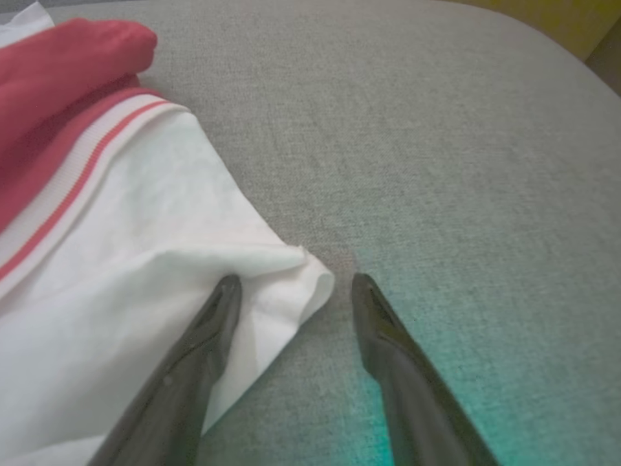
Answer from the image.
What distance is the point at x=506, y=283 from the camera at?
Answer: 0.107m
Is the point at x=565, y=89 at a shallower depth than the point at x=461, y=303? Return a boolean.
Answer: false
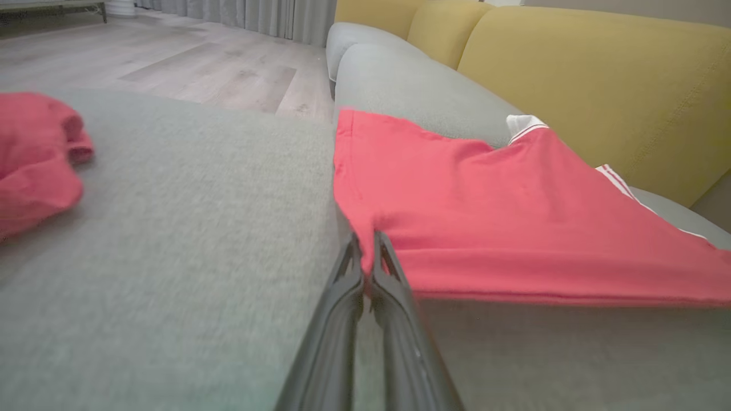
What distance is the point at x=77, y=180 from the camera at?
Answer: 0.142m
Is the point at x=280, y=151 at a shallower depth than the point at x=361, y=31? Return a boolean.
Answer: true
